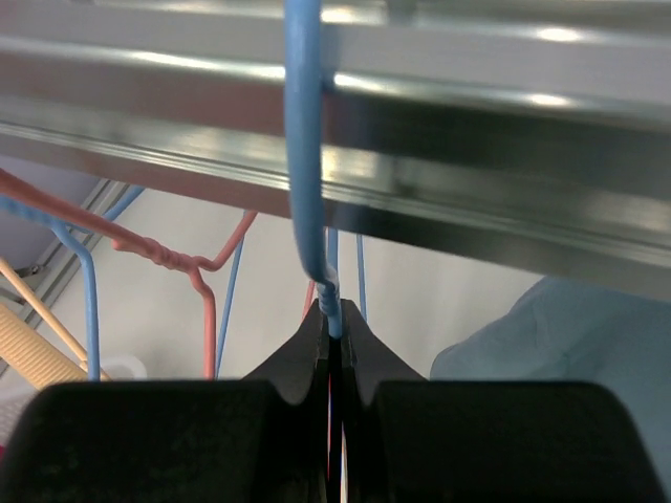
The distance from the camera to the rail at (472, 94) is 5.1 centimeters.
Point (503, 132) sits 5.2 centimeters from the camera.
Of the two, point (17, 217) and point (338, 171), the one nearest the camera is point (338, 171).
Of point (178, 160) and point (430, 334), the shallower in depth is point (178, 160).
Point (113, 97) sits 6.8 centimeters from the camera.
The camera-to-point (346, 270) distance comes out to 60.2 centimeters.
